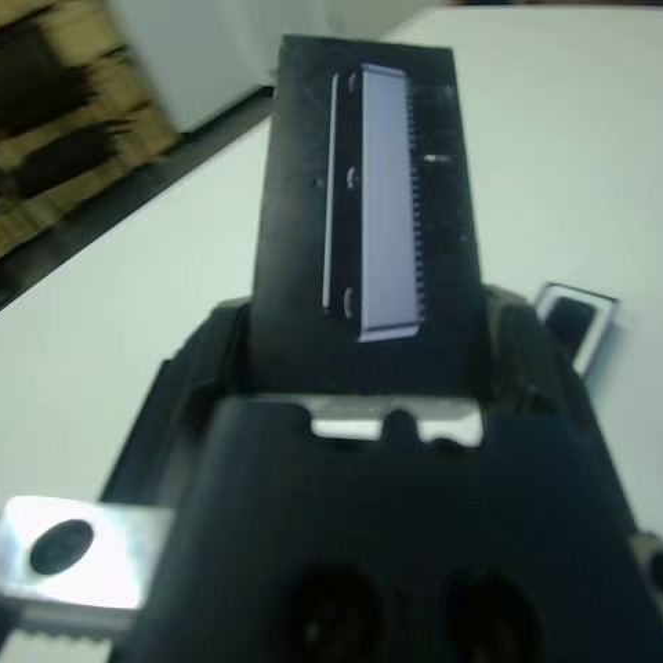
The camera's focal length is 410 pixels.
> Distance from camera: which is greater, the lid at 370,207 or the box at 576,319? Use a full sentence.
In this photo, of the lid at 370,207 and the box at 576,319, the more distant one is the box.
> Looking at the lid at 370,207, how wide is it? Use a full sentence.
The physical width of the lid at 370,207 comes out to 5.4 cm.
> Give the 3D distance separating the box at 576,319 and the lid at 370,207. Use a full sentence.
distance from the box at 576,319 to the lid at 370,207 is roughly 21.5 cm
